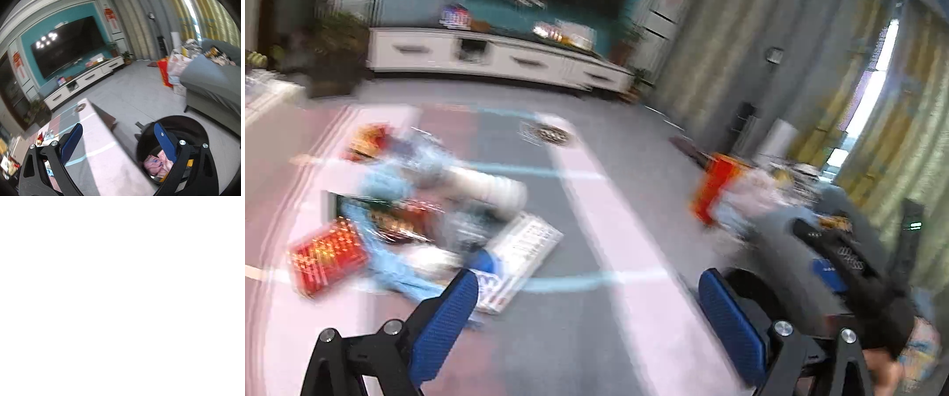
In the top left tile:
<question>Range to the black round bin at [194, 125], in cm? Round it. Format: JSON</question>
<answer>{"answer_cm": 22}</answer>
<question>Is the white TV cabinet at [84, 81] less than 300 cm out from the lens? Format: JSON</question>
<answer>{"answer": true}</answer>
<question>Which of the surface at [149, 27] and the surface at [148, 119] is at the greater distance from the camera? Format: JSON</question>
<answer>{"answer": "surface at [149, 27]"}</answer>
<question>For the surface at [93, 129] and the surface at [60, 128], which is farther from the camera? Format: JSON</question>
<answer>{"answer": "surface at [60, 128]"}</answer>
